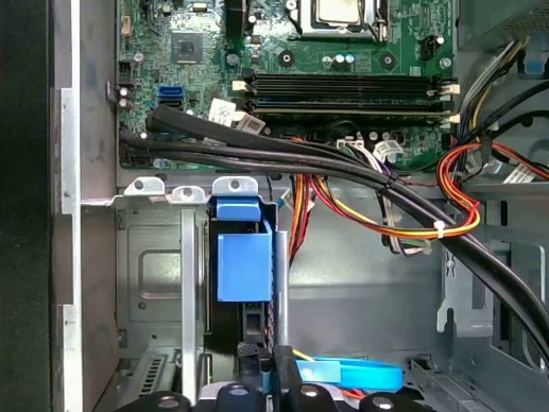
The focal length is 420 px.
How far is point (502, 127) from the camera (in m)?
0.319
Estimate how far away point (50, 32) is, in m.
0.143
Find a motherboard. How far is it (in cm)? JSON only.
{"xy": [322, 34], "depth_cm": 30.0}
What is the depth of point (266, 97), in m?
0.297
